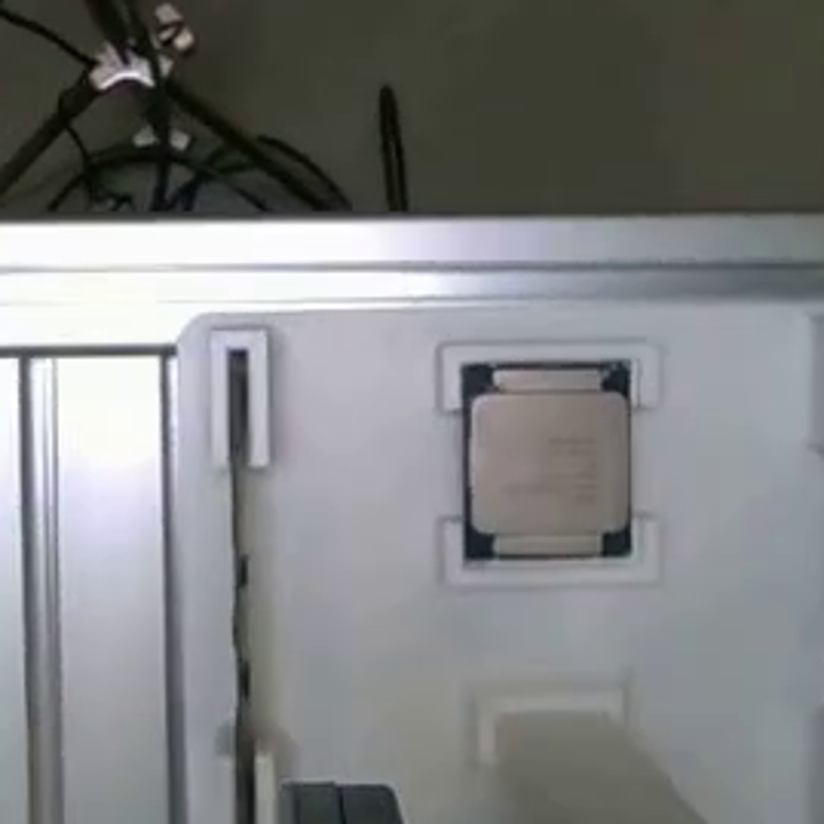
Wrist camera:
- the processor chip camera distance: 31.7 cm
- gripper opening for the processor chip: 4.4 cm
